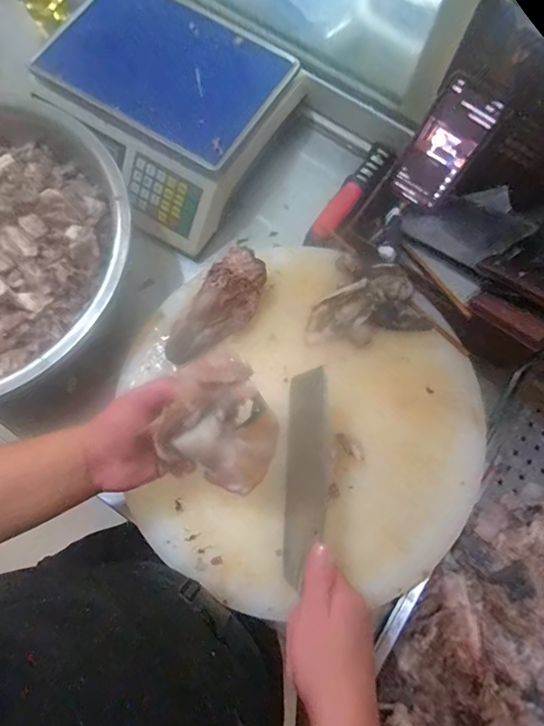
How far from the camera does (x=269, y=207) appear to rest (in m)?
0.654

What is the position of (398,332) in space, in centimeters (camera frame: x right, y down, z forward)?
(16.2, -3.9, 52.5)

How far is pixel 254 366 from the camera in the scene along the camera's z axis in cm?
52.8

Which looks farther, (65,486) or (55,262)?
(55,262)

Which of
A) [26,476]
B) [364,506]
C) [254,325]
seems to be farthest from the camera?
[254,325]

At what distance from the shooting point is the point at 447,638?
0.475 meters

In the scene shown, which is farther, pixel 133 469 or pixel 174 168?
pixel 174 168

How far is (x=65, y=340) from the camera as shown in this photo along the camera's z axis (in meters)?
0.449

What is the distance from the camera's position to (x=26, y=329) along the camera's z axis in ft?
1.604

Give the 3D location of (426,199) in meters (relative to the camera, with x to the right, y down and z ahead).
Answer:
(0.218, -0.231, 0.578)

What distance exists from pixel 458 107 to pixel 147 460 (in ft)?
1.754

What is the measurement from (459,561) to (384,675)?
0.167 meters

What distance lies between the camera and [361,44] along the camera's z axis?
2.285ft

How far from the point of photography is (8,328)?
19.01 inches

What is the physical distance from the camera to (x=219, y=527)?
479 mm

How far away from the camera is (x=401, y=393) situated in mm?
515

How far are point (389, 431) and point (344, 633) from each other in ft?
0.786

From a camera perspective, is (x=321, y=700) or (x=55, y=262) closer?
(x=321, y=700)

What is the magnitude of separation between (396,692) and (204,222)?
2.090 feet

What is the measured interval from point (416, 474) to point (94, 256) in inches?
18.86

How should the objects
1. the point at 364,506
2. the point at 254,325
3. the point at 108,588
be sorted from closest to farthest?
1. the point at 108,588
2. the point at 364,506
3. the point at 254,325

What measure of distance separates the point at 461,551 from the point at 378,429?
213 mm

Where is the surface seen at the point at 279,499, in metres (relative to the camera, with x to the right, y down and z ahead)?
(0.008, 0.161, 0.485)
